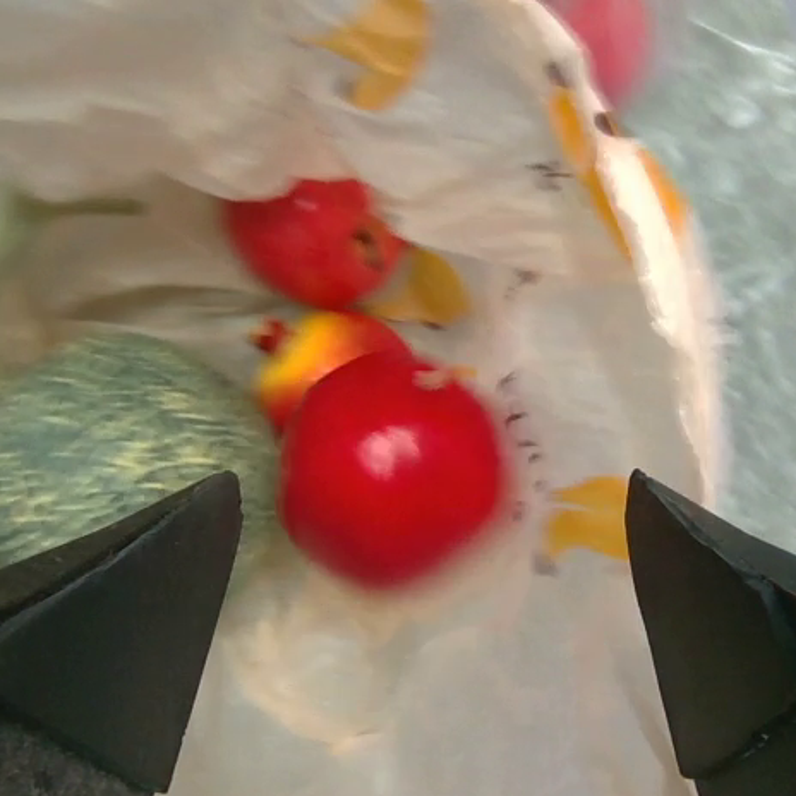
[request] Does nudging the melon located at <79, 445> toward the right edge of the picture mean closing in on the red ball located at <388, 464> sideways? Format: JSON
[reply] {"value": "yes"}
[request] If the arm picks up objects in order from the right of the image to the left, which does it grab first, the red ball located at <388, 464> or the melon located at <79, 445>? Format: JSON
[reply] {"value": "the red ball"}
